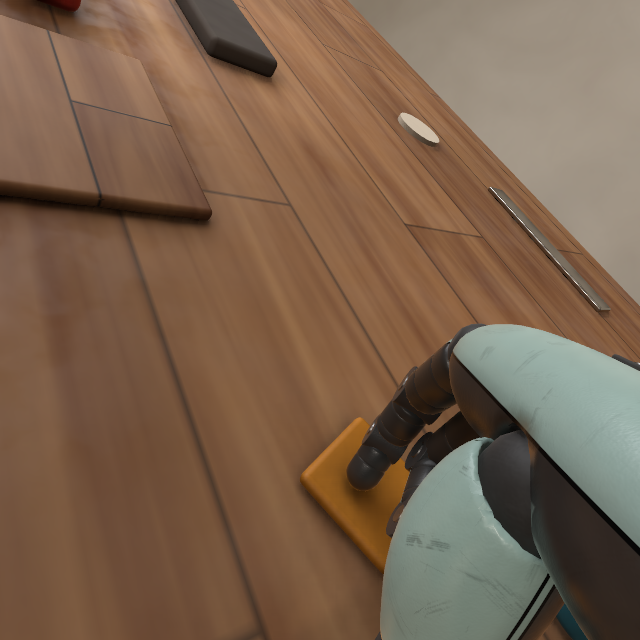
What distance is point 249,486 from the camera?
0.597 feet

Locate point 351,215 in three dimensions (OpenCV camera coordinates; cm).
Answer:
(2.4, -7.9, 37.2)

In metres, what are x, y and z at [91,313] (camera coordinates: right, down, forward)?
(-0.091, -0.003, 0.196)

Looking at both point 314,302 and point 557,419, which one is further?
point 314,302

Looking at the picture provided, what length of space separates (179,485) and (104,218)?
5.34 inches

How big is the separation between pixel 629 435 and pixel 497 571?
3.0cm

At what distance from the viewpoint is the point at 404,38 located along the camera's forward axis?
1.928 metres

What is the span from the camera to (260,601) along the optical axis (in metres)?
0.157

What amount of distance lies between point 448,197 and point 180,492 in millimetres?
437

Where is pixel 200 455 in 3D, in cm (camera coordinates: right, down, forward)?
(-4.4, 5.0, 18.0)

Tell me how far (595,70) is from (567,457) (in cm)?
169.7

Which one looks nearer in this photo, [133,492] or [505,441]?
[505,441]

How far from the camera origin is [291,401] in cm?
22.0

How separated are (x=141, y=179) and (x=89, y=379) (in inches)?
4.85

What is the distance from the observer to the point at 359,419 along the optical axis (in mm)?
226

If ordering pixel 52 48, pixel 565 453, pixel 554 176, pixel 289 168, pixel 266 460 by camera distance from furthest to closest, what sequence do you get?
pixel 554 176 > pixel 289 168 > pixel 52 48 > pixel 266 460 > pixel 565 453

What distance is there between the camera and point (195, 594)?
0.490 feet

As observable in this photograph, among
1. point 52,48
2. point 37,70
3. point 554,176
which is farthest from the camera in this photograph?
point 554,176

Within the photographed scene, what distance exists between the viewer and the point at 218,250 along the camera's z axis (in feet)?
0.863

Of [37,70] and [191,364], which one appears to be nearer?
[191,364]

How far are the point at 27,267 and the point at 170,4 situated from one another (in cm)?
39.3

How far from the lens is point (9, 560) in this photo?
0.432 feet

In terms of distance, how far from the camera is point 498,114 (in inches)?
64.32
